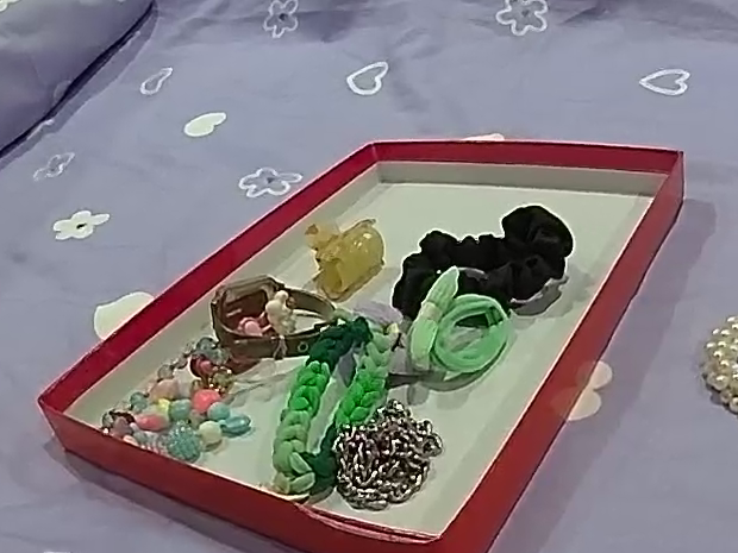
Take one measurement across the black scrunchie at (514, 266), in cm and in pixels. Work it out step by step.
Physical size ≈ 8.4 cm
Edges: (393, 291), (572, 241)
Size in pixels = √((572 - 393)² + (291 - 241)²) = 186 px
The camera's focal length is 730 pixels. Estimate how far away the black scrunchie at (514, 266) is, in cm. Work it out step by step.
Distance from the camera = focal length × physical size / size in pixels = 730 × 8.4 / 186 = 33.0 cm
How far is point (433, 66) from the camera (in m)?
0.547
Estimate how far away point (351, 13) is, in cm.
60.5
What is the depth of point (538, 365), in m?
0.290
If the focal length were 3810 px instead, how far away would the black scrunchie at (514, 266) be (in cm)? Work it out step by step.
Distance from the camera = focal length × physical size / size in pixels = 3810 × 8.4 / 186 = 172.1 cm
